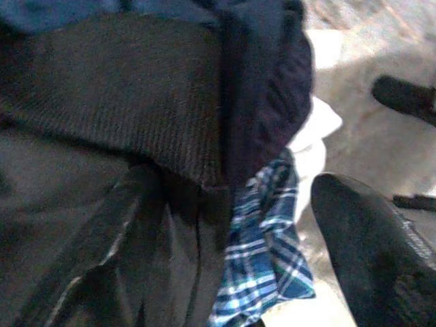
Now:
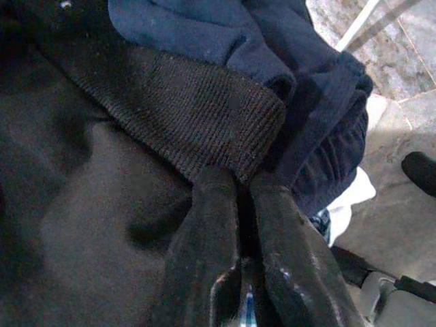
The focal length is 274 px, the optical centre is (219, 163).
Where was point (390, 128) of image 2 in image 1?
[352, 59]
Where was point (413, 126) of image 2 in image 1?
[373, 51]
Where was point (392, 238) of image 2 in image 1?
[380, 164]
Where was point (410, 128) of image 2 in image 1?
[371, 54]
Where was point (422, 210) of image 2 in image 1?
[400, 131]
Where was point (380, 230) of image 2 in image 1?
[367, 161]
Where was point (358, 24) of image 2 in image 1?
out of view
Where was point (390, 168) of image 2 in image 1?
[362, 99]
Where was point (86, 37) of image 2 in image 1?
out of view
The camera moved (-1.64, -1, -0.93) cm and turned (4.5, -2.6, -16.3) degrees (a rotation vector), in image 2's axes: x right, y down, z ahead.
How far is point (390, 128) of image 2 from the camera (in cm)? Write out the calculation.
In image 1: (352, 59)
Lens distortion: small
Without the rotation = (352, 59) rotated by (-4.5, 2.6, 16.3) degrees = (386, 123)
Disparity in y = 123 - 128 = -5 px, too small to triangulate
Depth by eye ~ 66.3 cm
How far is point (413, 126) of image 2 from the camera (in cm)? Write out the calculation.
In image 1: (373, 51)
Lens distortion: small
Without the rotation = (373, 51) rotated by (-4.5, 2.6, 16.3) degrees = (409, 121)
Disparity in y = 121 - 126 = -5 px, too small to triangulate
Depth by eye ~ 65.2 cm
